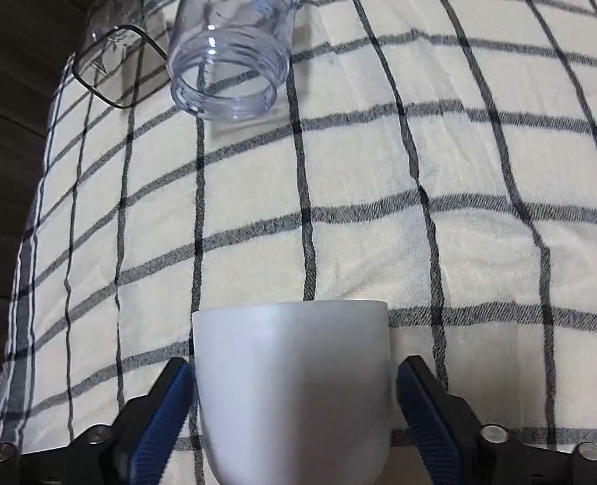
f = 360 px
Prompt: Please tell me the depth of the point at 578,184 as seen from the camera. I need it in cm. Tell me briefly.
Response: Its depth is about 12.7 centimetres.

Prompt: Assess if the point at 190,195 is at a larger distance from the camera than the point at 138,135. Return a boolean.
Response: false

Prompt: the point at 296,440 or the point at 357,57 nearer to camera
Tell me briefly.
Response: That's the point at 296,440.

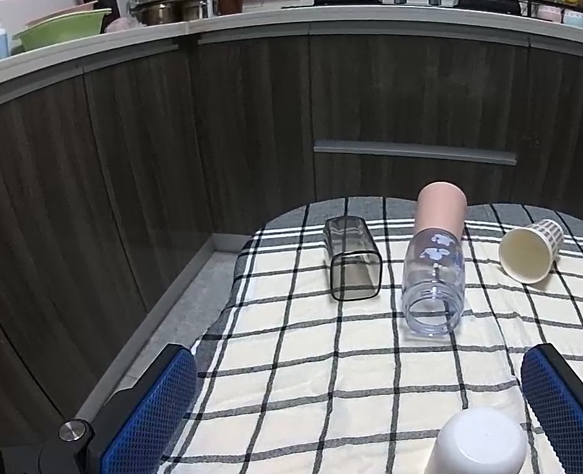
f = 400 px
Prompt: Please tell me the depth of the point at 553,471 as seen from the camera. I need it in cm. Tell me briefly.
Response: Its depth is about 21.7 centimetres.

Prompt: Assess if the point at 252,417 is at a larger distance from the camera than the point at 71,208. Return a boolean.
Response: false

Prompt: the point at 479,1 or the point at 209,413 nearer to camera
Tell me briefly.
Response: That's the point at 209,413.

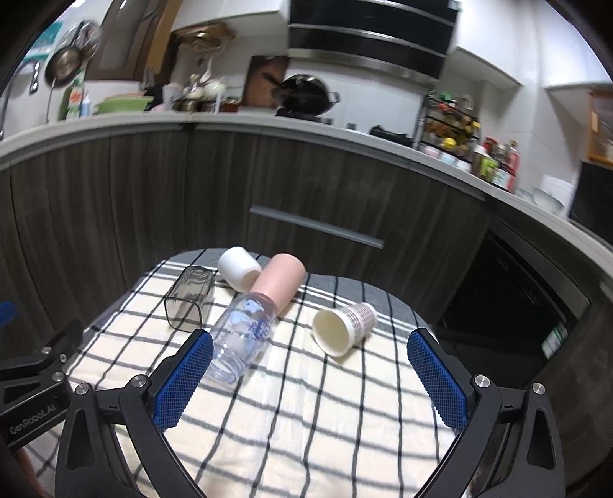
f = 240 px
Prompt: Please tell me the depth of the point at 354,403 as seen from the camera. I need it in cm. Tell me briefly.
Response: Its depth is about 26.7 centimetres.

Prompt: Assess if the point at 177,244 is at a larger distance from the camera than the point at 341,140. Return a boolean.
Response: true

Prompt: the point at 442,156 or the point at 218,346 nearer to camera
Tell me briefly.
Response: That's the point at 218,346.

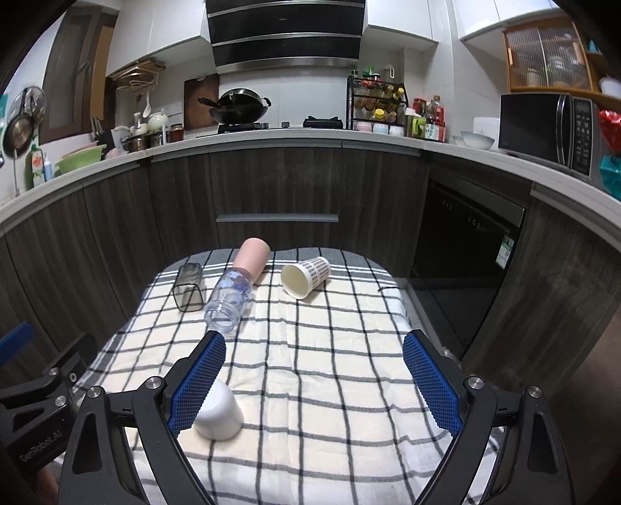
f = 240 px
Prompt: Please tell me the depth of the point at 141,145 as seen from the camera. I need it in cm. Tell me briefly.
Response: Its depth is about 114.8 centimetres.

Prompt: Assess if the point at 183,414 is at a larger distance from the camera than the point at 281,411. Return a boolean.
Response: false

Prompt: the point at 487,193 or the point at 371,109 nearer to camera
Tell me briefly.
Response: That's the point at 487,193.

